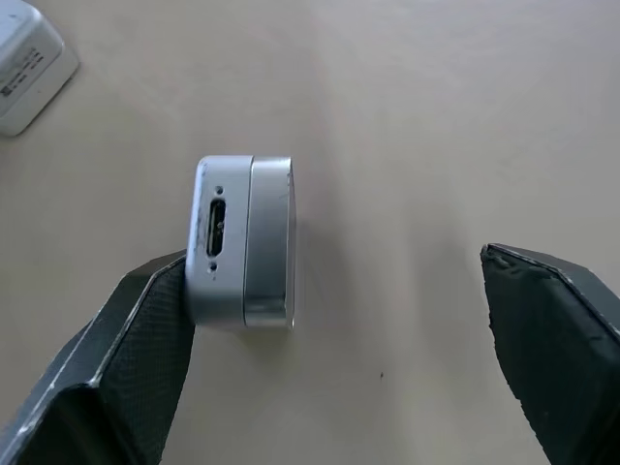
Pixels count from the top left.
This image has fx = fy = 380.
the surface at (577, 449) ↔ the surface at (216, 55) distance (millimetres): 150
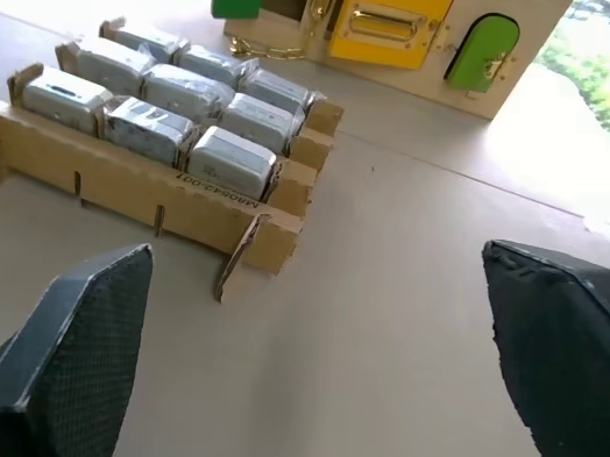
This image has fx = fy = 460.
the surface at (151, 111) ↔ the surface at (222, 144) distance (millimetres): 42
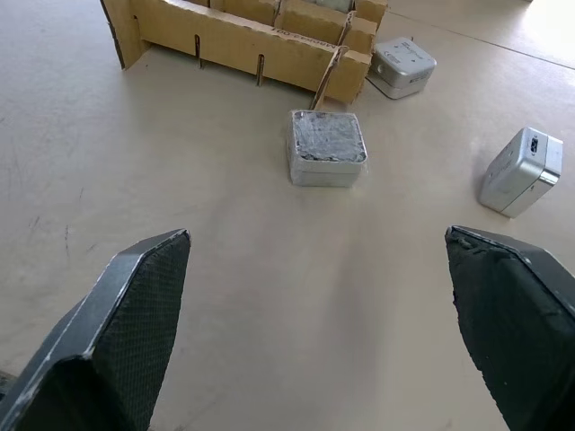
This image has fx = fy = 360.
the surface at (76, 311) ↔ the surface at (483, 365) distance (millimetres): 83
